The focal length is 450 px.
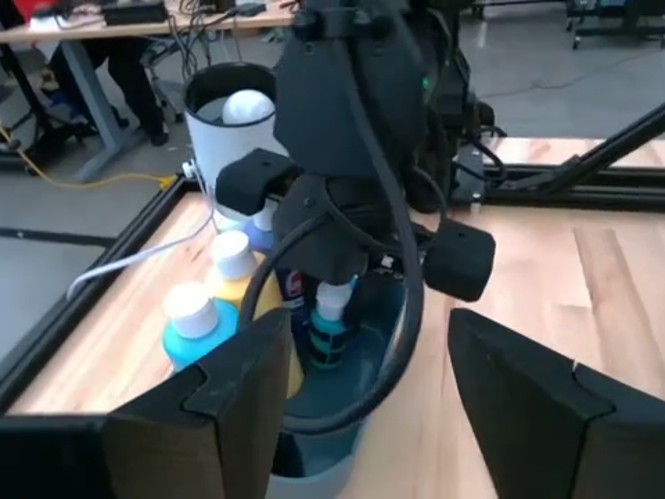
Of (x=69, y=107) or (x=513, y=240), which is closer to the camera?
(x=513, y=240)

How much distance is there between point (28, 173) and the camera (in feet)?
8.760

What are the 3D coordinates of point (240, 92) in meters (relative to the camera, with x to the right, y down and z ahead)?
(-0.096, -0.163, 0.465)

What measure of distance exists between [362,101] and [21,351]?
45.1 centimetres

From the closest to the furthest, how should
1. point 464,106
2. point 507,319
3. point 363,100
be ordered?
point 363,100 → point 507,319 → point 464,106

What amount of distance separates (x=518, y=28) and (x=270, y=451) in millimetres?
4597

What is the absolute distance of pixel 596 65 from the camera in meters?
3.123

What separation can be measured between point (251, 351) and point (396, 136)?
12.6 cm

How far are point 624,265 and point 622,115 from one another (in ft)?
8.568

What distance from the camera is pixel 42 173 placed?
8.413ft

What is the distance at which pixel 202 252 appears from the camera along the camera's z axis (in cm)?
55.9

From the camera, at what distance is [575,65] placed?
3.159 metres

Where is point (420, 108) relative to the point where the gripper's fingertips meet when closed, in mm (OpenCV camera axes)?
(25, -76, 68)

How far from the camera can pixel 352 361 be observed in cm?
41.5

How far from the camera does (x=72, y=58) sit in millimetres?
2382

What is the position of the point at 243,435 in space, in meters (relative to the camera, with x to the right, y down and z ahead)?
(-0.014, 0.029, 0.070)

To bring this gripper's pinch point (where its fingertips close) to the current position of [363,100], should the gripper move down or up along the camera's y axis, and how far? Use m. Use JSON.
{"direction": "up", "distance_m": 0.078}

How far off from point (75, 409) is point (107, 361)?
5.3cm

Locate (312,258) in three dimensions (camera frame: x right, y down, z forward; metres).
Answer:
(-0.011, 0.005, 0.238)

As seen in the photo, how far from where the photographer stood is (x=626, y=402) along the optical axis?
0.199 feet

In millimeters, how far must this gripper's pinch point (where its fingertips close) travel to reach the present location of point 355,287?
227

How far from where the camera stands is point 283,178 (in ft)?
0.998

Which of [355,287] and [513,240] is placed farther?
[513,240]

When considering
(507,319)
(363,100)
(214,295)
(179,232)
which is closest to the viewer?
(363,100)

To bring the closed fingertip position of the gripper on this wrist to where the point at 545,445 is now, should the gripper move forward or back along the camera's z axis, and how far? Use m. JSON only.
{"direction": "back", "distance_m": 0.043}

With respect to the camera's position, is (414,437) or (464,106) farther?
(464,106)

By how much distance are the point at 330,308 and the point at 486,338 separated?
10.10 inches
